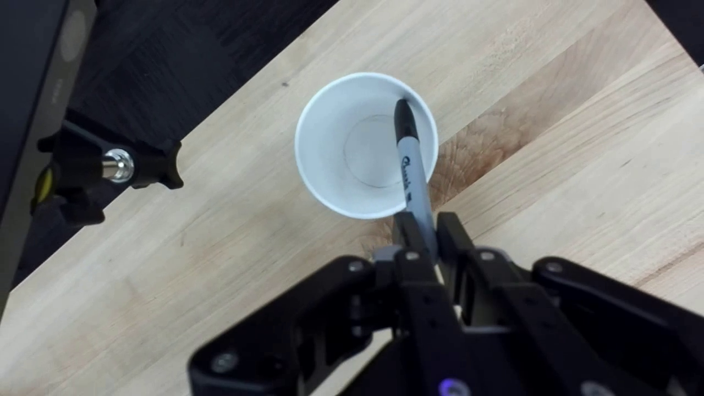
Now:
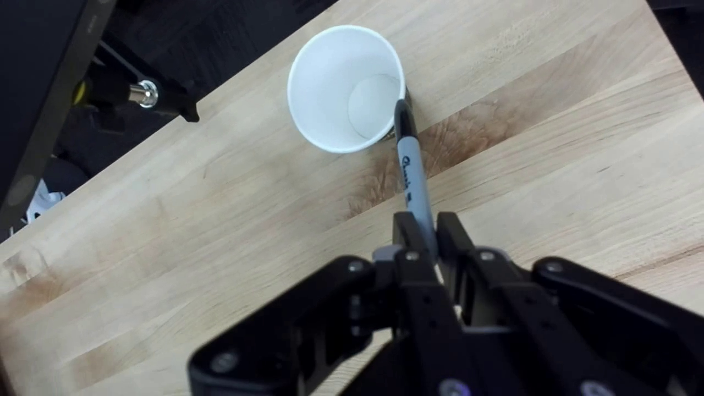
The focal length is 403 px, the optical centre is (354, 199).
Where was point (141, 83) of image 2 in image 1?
[109, 154]
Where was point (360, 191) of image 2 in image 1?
[372, 228]
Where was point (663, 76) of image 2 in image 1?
[666, 61]
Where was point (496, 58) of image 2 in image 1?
[496, 65]
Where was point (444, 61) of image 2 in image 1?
[440, 75]
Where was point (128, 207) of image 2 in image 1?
[89, 297]
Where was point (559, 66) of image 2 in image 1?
[562, 65]
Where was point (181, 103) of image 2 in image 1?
[160, 168]
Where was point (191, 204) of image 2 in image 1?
[170, 279]
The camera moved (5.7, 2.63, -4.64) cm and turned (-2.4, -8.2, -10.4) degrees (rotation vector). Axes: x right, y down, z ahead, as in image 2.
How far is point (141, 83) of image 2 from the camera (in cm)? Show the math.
Match in image 1: (109, 154)
Lens distortion: small
Without the rotation = (109, 154) rotated by (2.4, 8.2, 10.4) degrees = (193, 105)
Disparity in x = 193 − 141 = 52 px
Pixels from centre = 193 − 354 = -161 px
Depth = (focal length × move right − pixels from centre × move ahead) / disparity = (403 × 5.7 − (-161) × (-4.64)) / 52 = (2297.1 − 747.04) / 52 = 1550.06 / 52 = 29.8 cm
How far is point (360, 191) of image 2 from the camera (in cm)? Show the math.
Match in image 1: (372, 228)
Lens distortion: small
Without the rotation = (372, 228) rotated by (2.4, 8.2, 10.4) degrees = (426, 220)
Disparity in x = 426 − 360 = 66 px
Pixels from centre = 426 − 354 = 72 px
Depth = (focal length × move right − pixels from centre × move ahead) / disparity = (403 × 5.7 − 72 × (-4.64)) / 66 = (2297.1 − (-334.08)) / 66 = 2631.18 / 66 = 39.9 cm
